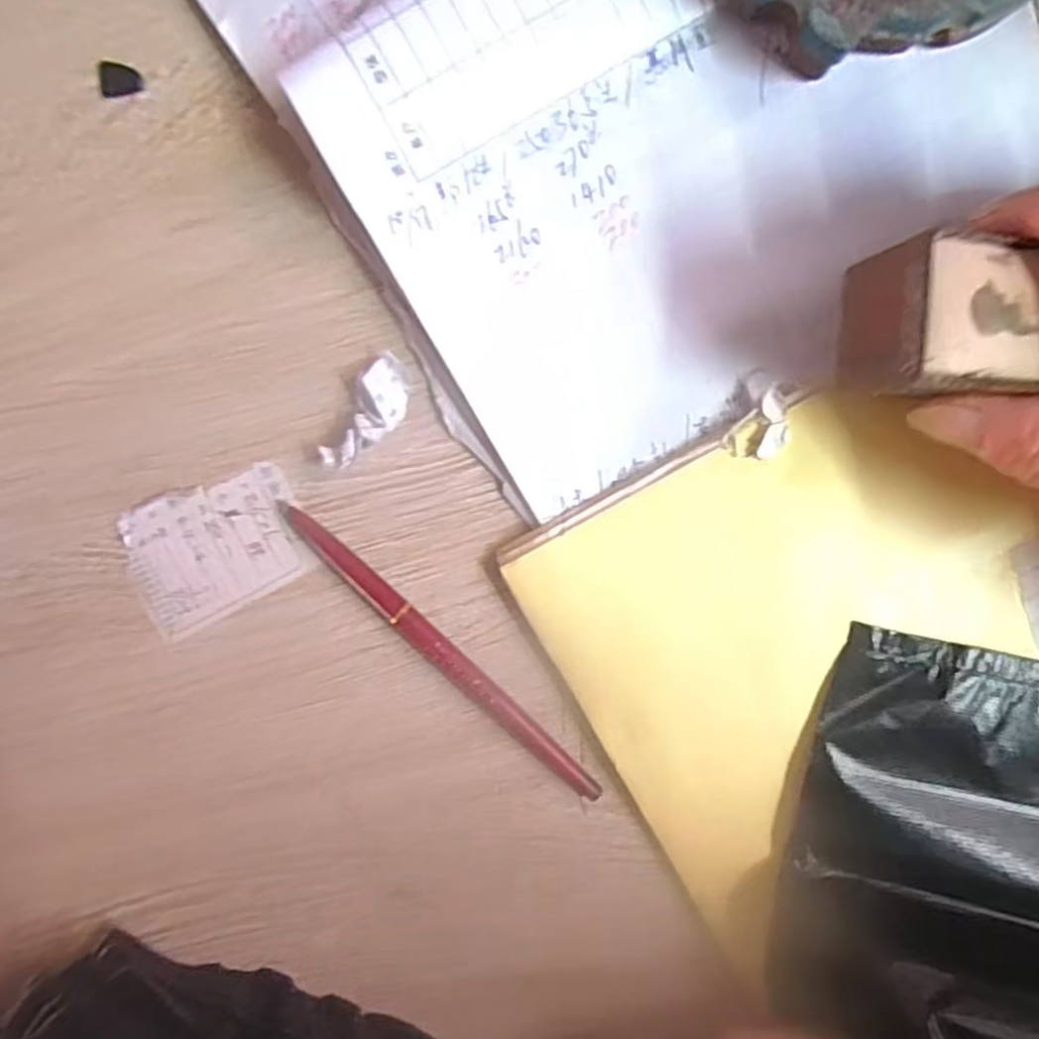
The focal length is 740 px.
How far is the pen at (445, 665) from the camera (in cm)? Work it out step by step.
Opposite edges: (280, 504), (598, 800)
Actual span across the view ≈ 14.8 cm
Apparent span = √((598 - 280)² + (800 - 504)²) = 434 px
Depth = focal length · actual span / apparent span = 740 · 14.8 / 434 = 25.2 cm
